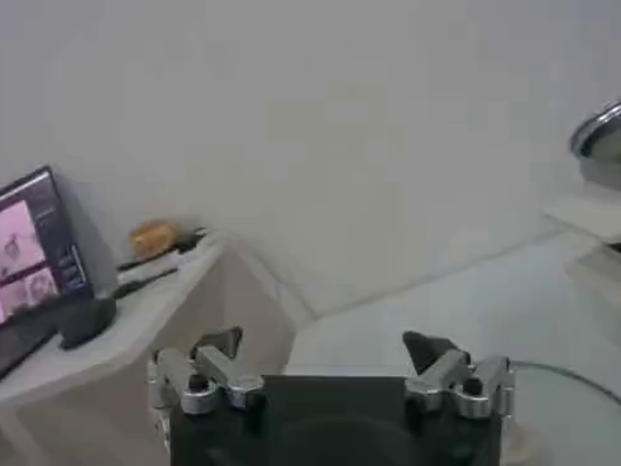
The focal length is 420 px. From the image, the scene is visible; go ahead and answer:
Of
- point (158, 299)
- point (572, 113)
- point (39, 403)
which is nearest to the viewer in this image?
point (158, 299)

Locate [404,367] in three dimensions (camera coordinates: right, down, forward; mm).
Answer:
(120, 174, 536)

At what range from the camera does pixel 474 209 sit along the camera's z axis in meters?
0.670

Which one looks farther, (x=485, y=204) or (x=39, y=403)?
(x=39, y=403)

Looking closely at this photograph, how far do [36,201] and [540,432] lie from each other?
2.732 ft

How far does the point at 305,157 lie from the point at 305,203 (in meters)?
0.076

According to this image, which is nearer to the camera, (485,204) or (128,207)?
(485,204)

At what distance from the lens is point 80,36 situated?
0.678m

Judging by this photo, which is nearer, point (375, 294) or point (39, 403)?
point (375, 294)

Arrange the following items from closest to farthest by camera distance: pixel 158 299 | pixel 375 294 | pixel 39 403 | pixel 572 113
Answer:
1. pixel 158 299
2. pixel 572 113
3. pixel 375 294
4. pixel 39 403

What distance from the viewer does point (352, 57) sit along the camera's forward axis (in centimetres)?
63.2

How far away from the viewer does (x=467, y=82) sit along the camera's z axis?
0.621 m

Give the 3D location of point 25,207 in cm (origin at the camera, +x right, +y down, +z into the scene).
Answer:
(-52.0, -4.7, 75.3)

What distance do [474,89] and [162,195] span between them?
21.21 inches

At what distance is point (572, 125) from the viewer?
0.620 m

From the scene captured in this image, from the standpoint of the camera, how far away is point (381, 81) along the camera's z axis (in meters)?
0.636

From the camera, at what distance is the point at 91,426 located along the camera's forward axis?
34.44 inches

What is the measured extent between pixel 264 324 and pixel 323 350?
0.521 feet

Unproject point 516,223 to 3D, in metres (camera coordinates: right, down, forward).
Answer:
(0.329, -0.015, 0.667)

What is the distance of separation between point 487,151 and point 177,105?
0.500 m

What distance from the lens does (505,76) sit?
61.3 centimetres

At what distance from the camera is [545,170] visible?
0.640 meters

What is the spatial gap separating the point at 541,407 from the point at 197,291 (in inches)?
22.61
